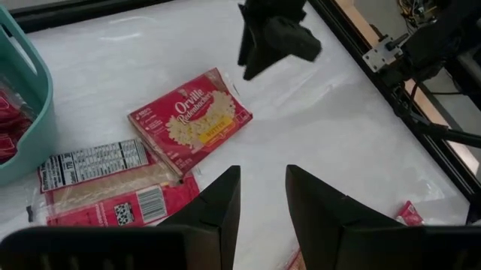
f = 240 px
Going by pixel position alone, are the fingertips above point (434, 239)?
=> yes
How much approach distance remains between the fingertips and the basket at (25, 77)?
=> 0.163 meters
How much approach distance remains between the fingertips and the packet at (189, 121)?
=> 0.224 meters
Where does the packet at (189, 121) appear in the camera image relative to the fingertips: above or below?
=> above
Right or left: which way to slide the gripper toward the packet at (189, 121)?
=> left
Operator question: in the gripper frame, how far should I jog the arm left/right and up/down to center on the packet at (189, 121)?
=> left by 0.083 meters, then down by 0.037 meters
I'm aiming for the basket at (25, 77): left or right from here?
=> left
